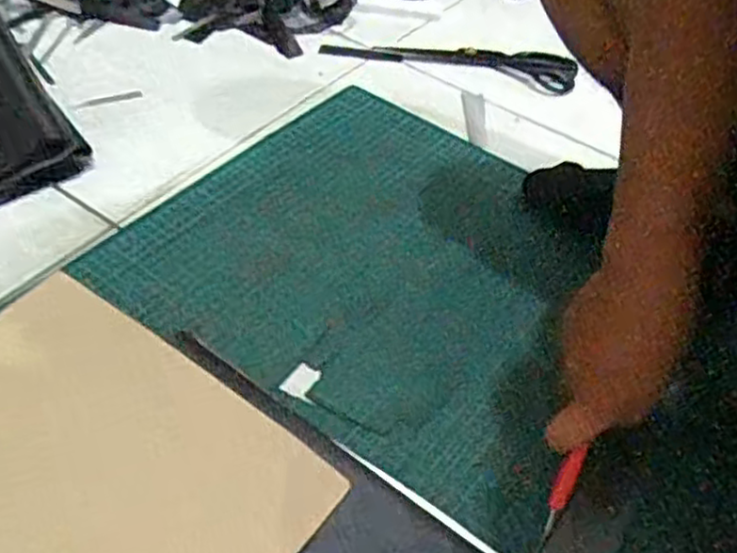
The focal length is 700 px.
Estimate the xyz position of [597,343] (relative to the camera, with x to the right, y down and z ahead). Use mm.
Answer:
(151, 44, 452)

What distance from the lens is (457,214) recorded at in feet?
2.201

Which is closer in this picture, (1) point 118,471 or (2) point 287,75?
(1) point 118,471

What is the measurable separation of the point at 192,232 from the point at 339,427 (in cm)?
24.1

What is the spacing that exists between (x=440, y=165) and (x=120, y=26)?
44.3 cm

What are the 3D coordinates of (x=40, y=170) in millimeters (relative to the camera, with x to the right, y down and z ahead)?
(-304, -98, 670)

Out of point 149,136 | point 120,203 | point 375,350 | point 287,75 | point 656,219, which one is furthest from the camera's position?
point 287,75

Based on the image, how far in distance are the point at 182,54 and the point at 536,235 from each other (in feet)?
1.575

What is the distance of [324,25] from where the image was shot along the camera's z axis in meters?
0.885

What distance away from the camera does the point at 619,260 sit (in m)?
0.440

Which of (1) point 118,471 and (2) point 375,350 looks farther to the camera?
(2) point 375,350

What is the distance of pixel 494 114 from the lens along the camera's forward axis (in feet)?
2.605

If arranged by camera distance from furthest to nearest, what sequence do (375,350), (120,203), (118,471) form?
(120,203) > (375,350) > (118,471)

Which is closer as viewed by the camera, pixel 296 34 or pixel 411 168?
pixel 411 168

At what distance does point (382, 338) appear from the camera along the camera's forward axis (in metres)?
0.569

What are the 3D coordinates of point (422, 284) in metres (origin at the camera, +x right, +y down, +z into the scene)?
(0.048, 0.008, 0.612)

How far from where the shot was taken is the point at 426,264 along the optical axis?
2.066ft

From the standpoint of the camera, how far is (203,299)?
590 mm

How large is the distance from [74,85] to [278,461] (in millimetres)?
524

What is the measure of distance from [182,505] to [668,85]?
0.392 metres

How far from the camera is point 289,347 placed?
22.03 inches

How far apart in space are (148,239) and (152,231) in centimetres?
1.1

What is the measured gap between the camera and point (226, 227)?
648mm
